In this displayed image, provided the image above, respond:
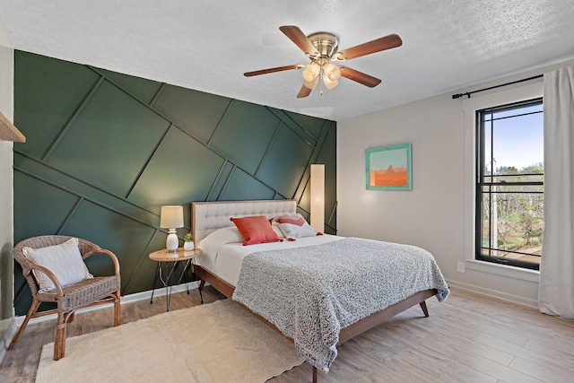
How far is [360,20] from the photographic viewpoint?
2.27 metres

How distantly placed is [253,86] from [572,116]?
3532 millimetres

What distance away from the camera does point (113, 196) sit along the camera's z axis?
10.8ft

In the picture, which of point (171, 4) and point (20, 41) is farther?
point (20, 41)

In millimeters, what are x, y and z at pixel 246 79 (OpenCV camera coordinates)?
(-505, -1389, 3547)

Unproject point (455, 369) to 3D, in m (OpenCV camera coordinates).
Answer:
(1.24, 1.32, 2.12)

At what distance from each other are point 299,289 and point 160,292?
2.29 m

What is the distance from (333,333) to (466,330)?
164 cm

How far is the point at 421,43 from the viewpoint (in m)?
2.66

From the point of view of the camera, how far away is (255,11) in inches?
85.7

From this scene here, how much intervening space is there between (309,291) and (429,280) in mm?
1508

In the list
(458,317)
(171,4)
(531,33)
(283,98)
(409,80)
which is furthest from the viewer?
(283,98)

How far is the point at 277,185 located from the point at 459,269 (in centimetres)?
289

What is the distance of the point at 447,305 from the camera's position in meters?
3.29

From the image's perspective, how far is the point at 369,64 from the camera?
311 centimetres

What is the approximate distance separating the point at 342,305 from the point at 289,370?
628 mm

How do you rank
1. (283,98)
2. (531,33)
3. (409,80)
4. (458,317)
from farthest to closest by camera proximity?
(283,98) → (409,80) → (458,317) → (531,33)

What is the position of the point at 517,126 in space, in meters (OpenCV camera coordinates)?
(2.81, -0.79, 3.50)

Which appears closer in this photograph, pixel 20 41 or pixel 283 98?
pixel 20 41

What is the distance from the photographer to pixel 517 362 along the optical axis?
7.23ft

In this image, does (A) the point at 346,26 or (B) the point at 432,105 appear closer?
(A) the point at 346,26

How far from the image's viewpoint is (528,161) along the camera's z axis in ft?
11.1

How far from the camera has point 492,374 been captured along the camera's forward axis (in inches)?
81.3
